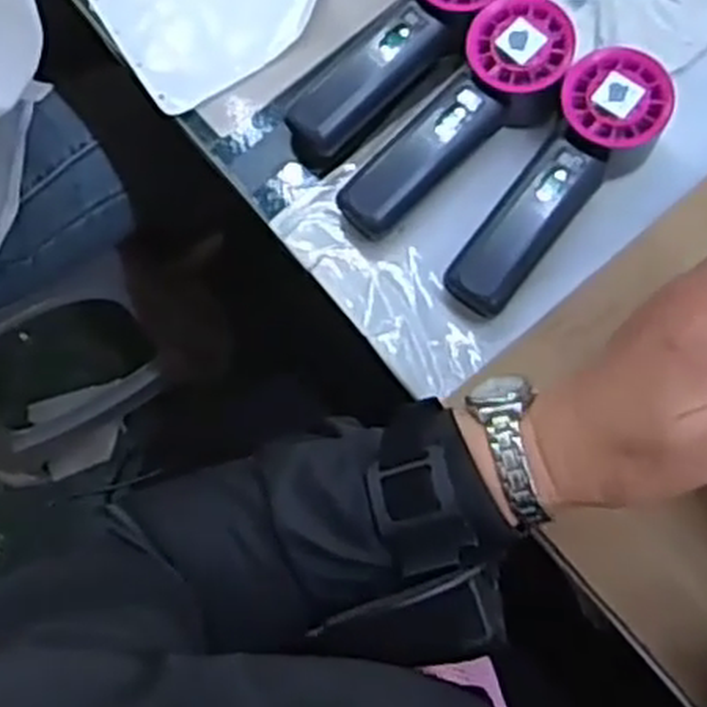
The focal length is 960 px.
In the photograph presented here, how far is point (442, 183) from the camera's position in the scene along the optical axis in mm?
543

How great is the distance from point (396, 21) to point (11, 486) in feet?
2.992

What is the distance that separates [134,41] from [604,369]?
0.368 metres

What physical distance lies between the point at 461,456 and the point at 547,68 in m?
0.235

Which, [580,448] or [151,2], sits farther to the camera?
[151,2]

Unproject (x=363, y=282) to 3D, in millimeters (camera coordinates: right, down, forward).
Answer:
(6, -40, 534)

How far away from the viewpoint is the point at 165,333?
1215 millimetres

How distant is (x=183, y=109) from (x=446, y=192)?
166 mm

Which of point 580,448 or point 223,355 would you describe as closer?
point 580,448

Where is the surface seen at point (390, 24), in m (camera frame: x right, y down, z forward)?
(0.021, -0.187, 0.538)

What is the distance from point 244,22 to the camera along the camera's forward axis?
0.579 meters

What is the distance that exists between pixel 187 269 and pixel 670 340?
90.1cm

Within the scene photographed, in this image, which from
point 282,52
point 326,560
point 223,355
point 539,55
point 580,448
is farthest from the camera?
point 223,355

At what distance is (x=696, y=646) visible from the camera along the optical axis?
0.474 meters

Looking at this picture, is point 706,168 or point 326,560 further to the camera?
point 706,168

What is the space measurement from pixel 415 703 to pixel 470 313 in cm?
24.2

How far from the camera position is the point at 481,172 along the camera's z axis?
0.538 meters

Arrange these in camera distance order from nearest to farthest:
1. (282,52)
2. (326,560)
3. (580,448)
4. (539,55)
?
(580,448) → (326,560) → (539,55) → (282,52)

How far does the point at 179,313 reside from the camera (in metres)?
1.212

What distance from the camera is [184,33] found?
1.909 feet

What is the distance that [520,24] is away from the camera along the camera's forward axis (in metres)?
0.510

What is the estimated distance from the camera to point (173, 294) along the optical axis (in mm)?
1203

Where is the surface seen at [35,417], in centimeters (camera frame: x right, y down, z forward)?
(-41.9, 8.3, 125.9)
